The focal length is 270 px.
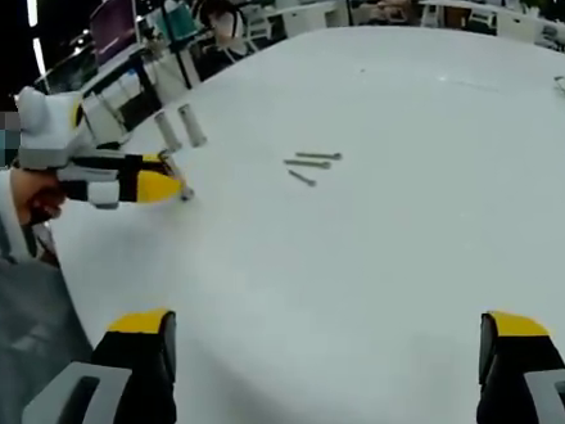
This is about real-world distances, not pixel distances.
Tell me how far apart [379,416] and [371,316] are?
0.216 feet

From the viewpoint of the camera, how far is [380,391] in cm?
12.3

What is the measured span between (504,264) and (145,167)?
0.348 m

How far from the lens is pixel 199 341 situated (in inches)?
6.98

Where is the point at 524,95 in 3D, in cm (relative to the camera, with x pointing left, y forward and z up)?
(-38.7, 27.9, 18.7)

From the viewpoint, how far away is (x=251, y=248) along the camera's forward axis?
8.88 inches

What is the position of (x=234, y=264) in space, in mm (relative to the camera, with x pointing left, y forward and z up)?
(40, 219, -43)

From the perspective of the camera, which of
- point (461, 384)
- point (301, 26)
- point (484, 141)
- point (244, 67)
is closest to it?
point (461, 384)

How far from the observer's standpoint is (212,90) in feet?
2.007

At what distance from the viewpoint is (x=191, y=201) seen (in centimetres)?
29.9

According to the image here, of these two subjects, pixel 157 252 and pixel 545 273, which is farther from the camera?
pixel 157 252

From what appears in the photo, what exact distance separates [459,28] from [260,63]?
430.7 cm

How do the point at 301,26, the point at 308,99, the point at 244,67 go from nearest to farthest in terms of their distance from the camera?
the point at 308,99, the point at 244,67, the point at 301,26

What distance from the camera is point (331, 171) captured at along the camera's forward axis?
10.48 inches

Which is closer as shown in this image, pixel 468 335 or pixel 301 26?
pixel 468 335

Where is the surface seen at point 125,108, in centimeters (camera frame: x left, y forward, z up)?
(127.9, 179.0, 78.0)

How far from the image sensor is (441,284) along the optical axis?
0.155m

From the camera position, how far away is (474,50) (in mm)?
467

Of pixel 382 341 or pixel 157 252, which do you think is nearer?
pixel 382 341

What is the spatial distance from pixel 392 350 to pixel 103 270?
0.297 meters

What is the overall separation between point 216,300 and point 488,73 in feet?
1.861

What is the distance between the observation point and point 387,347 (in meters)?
0.140

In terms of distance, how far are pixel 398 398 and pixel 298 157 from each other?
253mm
